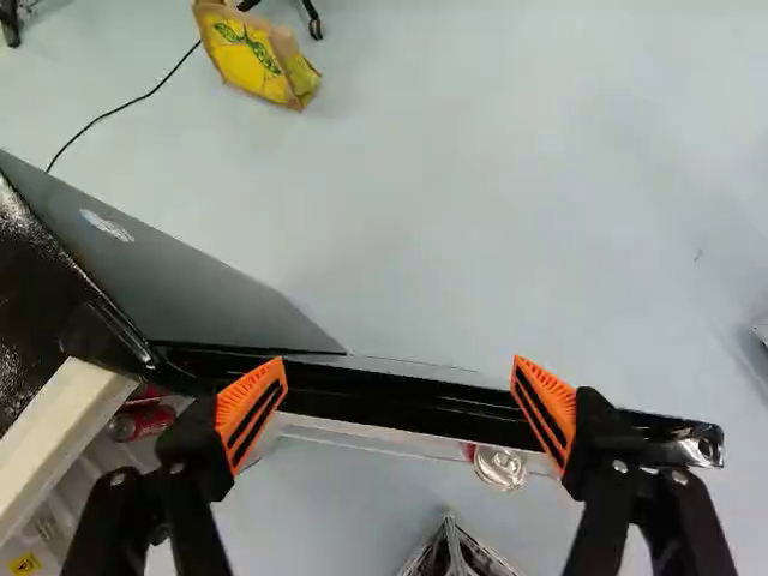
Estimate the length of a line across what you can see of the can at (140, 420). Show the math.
Real span ≈ 5.5 cm
Endpoints: (137, 407), (144, 435)
Apparent span = √((144 - 137)² + (435 - 407)²) = 29 px
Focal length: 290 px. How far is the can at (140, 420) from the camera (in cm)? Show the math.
Distance from the camera = focal length · real span / apparent span = 290 · 5.5 / 29 = 55.0 cm
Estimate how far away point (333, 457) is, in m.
0.952
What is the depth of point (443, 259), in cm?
108.1
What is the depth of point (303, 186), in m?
1.191
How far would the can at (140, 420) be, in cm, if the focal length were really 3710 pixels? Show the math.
Distance from the camera = focal length · real span / apparent span = 3710 · 5.5 / 29 = 703.6 cm
